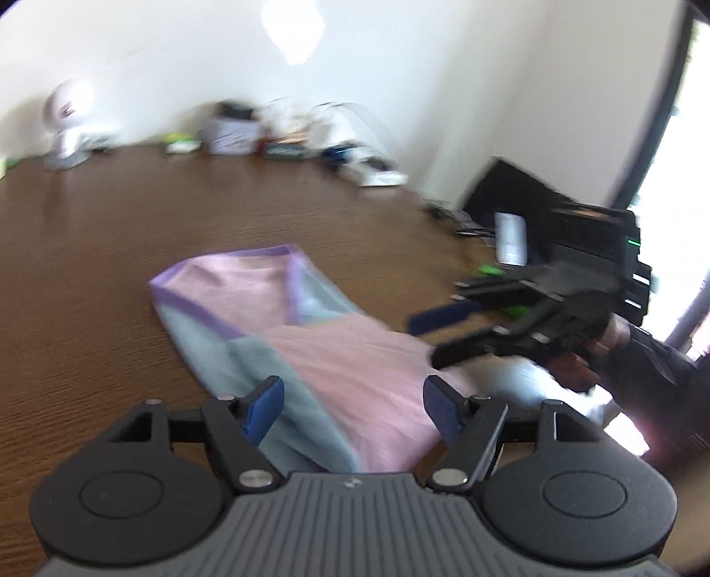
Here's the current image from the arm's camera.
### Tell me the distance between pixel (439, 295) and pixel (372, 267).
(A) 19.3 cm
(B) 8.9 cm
B

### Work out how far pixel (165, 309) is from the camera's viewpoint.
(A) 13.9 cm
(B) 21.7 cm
B

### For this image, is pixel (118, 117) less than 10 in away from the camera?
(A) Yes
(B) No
B

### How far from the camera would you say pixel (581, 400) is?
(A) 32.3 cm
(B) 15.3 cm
A

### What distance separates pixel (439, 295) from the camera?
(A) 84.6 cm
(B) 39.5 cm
B

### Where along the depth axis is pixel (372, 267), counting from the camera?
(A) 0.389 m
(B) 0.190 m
A

